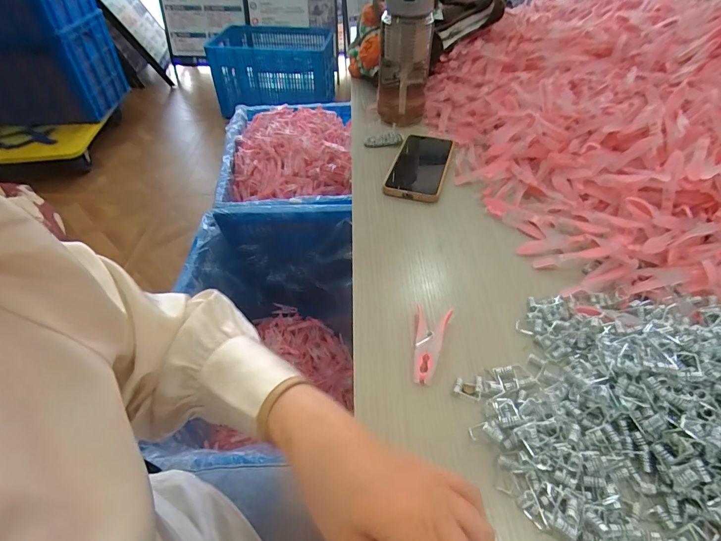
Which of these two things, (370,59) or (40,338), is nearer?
(40,338)

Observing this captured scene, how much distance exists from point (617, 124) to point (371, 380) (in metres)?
0.466

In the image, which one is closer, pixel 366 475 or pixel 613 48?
pixel 366 475

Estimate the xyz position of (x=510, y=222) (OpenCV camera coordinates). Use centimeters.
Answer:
(18.2, -5.8, 47.2)

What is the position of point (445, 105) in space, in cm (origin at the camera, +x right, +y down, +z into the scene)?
(14.5, -28.1, 66.2)

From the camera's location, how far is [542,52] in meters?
0.667

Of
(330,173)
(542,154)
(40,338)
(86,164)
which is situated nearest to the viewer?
(40,338)

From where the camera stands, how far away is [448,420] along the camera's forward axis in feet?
1.003

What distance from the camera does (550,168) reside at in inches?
20.55

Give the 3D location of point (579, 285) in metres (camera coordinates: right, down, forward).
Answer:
(0.221, 0.015, 0.392)

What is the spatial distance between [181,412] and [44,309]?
0.487 ft

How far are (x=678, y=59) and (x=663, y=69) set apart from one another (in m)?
0.024

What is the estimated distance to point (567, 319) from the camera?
36.2 cm

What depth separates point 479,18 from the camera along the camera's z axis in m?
0.716

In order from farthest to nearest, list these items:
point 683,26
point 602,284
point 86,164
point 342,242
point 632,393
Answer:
point 86,164
point 342,242
point 683,26
point 602,284
point 632,393

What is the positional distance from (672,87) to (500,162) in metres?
0.250

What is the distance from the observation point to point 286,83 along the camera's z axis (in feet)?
7.493

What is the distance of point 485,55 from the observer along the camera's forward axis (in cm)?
68.0

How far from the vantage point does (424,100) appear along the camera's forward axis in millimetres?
676

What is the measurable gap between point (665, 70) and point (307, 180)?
2.759 ft

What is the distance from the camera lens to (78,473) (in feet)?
0.670

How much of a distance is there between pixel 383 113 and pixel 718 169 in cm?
46.0

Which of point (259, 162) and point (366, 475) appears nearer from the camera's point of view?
point (366, 475)
